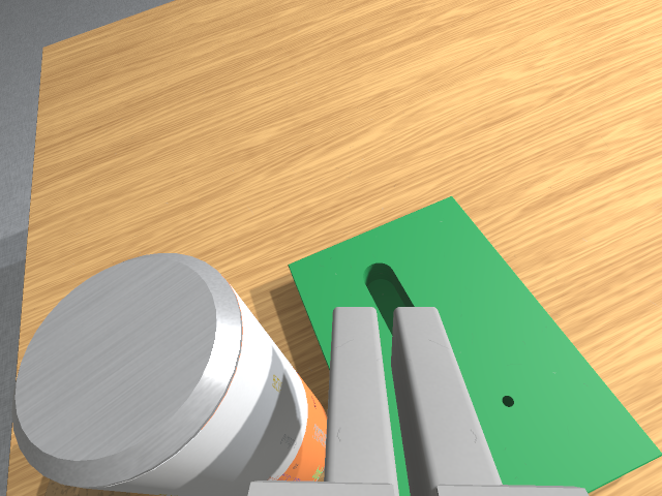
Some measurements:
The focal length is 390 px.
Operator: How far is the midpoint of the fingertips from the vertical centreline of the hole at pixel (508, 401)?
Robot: approx. 2in
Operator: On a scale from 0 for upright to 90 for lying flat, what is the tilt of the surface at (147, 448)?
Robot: approx. 45 deg
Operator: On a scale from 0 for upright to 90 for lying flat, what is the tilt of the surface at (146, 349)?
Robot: approx. 90 deg
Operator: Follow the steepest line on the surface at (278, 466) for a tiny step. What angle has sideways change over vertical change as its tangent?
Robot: approx. 0 deg
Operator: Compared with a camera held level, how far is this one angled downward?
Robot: approx. 55 deg
